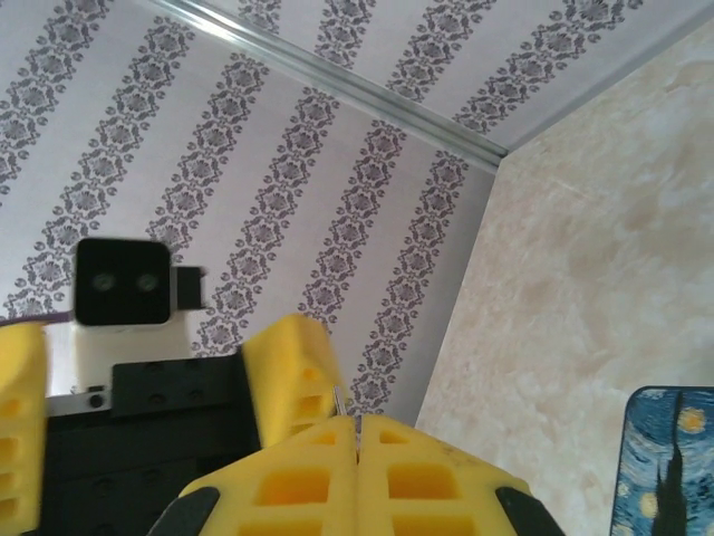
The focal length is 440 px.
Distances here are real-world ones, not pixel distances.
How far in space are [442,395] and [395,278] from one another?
0.227 metres

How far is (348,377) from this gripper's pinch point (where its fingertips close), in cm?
66.8

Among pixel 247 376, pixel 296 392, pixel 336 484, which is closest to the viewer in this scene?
pixel 336 484

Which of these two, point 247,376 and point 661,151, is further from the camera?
point 661,151

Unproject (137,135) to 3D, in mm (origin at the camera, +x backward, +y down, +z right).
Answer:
(-714, -225, -360)

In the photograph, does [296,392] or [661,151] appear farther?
[661,151]

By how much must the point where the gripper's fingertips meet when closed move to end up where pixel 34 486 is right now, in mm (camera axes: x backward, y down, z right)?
(-24, 22, -88)

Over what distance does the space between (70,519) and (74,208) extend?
666 millimetres

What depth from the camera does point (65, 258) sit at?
2.204ft

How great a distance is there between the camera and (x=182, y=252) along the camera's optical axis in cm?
71.0

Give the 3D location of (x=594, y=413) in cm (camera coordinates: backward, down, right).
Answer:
(-36.7, 11.9, 20.0)

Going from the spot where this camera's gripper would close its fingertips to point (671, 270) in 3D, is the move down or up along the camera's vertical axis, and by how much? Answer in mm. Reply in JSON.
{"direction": "up", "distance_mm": 37}

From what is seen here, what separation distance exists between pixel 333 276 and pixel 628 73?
0.501 m

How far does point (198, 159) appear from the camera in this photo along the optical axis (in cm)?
73.1

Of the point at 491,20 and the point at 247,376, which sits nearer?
the point at 247,376

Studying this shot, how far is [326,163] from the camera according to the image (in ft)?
2.552

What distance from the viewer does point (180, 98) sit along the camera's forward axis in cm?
73.4

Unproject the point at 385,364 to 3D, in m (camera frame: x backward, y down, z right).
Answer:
(-0.760, 0.159, 0.049)

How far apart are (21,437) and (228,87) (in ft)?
2.466

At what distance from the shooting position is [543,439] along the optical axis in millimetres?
412

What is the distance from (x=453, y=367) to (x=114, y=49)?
2.460 ft

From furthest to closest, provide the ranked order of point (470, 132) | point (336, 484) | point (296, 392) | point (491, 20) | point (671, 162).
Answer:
point (470, 132), point (491, 20), point (671, 162), point (296, 392), point (336, 484)

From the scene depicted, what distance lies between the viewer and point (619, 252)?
1.349ft

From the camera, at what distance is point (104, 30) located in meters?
0.719

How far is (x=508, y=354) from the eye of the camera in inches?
20.63

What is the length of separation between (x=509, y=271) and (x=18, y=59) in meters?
0.821

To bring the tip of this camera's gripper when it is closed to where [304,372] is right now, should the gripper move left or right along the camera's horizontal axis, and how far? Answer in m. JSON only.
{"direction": "left", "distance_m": 0.018}
